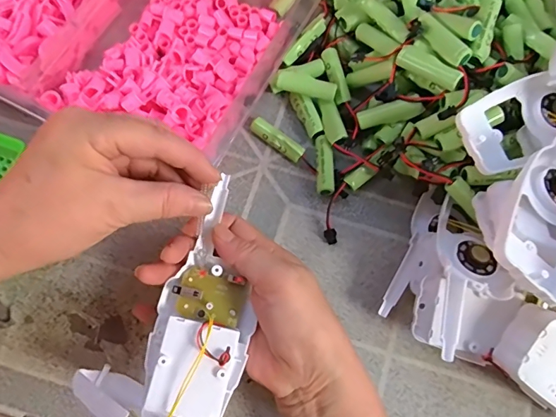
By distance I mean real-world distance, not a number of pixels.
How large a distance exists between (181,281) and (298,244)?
103mm

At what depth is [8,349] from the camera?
1.049 feet

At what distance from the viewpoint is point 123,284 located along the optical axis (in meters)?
0.336

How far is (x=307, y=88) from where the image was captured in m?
0.361

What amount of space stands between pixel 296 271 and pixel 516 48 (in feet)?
0.834

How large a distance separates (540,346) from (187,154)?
9.77 inches

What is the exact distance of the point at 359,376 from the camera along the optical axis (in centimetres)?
26.7

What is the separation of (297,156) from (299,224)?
0.188 ft

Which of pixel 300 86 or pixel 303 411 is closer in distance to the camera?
pixel 303 411

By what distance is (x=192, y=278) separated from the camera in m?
0.288

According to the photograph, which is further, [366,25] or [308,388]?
[366,25]

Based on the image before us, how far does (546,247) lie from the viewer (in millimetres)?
267

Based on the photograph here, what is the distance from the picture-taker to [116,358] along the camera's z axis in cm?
31.9

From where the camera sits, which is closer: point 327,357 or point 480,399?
point 327,357

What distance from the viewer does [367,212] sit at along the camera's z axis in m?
0.357

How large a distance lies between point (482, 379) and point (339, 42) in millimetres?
300

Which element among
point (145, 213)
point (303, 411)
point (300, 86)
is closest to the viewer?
point (145, 213)

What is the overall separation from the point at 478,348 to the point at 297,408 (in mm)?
129

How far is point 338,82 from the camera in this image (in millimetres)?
365

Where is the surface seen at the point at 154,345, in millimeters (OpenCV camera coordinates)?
(-78, 87, 270)

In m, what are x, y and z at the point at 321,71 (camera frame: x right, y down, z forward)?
(0.038, -0.121, 0.379)

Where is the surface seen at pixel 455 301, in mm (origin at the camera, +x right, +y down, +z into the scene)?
(109, 57, 260)

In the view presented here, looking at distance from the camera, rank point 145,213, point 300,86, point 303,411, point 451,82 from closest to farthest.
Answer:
point 145,213
point 303,411
point 451,82
point 300,86
